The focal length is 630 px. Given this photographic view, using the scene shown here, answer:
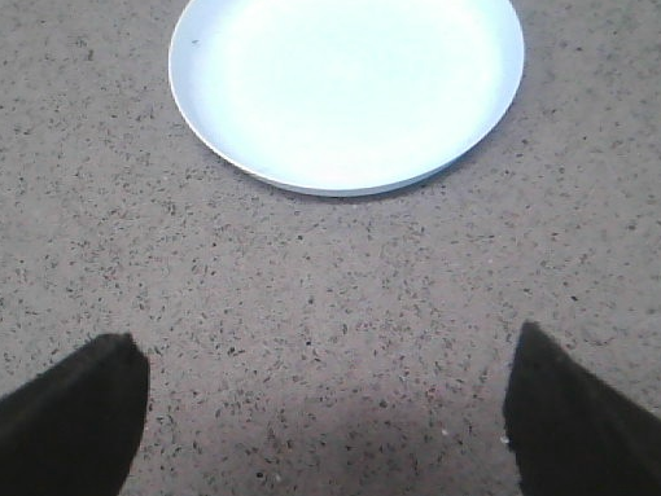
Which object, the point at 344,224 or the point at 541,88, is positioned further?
the point at 541,88

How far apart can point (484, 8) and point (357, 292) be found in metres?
0.178

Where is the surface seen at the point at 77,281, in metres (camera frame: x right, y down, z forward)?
(-0.117, 0.015, 0.294)

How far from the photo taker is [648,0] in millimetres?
358

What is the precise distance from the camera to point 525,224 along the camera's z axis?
0.295 metres

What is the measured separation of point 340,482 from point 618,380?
0.118 m

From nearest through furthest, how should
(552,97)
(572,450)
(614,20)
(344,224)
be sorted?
(572,450), (344,224), (552,97), (614,20)

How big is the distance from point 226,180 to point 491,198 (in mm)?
130

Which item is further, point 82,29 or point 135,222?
point 82,29

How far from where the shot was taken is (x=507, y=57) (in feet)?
1.074

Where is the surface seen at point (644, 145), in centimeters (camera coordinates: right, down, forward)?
(15.3, -5.0, 31.1)

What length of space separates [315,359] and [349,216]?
0.237 ft

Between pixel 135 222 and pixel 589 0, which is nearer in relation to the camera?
pixel 135 222

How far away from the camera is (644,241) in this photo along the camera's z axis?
28.6cm

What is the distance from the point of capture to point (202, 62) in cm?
34.8

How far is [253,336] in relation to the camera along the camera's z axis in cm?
27.6

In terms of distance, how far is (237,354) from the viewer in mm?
272

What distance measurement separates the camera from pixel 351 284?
0.936 feet

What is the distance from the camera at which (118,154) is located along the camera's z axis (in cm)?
32.8

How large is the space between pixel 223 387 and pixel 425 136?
15.7 centimetres

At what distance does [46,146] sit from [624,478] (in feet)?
1.065

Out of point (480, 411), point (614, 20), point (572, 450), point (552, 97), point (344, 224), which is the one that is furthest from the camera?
point (614, 20)

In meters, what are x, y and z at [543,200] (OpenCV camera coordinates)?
(0.100, -0.023, 0.300)
